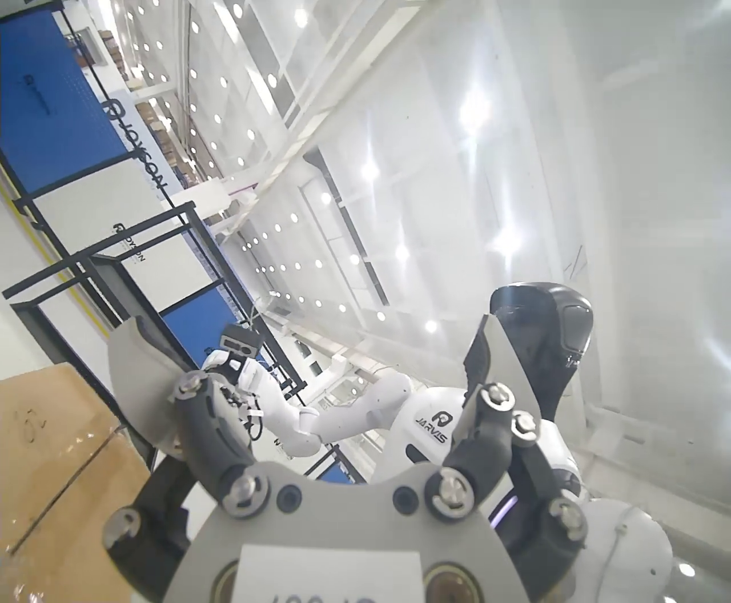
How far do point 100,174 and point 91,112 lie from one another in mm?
569

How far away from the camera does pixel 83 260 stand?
76.4 cm

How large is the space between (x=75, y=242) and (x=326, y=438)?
3.114 m

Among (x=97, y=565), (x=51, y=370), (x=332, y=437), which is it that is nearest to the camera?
(x=97, y=565)

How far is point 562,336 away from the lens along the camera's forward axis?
47.5cm

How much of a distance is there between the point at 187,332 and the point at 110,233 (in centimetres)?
118.9

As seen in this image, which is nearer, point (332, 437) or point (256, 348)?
point (256, 348)

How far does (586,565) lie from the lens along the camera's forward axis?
272mm

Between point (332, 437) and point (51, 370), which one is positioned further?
point (332, 437)

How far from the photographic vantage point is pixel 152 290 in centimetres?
271.0

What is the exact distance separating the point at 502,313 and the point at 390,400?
325 millimetres

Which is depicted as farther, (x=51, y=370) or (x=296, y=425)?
(x=296, y=425)

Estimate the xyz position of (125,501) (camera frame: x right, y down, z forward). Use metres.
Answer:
(-0.277, 0.241, 0.313)

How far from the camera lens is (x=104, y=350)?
2.410m

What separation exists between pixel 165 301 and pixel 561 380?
3.255 metres

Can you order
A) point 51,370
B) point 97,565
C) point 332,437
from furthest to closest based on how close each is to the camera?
point 332,437, point 51,370, point 97,565

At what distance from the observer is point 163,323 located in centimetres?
117.5

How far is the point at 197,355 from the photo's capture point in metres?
2.970

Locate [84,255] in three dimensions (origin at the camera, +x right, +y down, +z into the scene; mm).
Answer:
(-782, -151, 764)

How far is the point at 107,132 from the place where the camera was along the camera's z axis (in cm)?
235.7

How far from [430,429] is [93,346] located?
9.927 feet

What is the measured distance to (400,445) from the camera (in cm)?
50.5

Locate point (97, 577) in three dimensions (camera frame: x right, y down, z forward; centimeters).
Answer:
(-22.2, 23.9, 20.5)
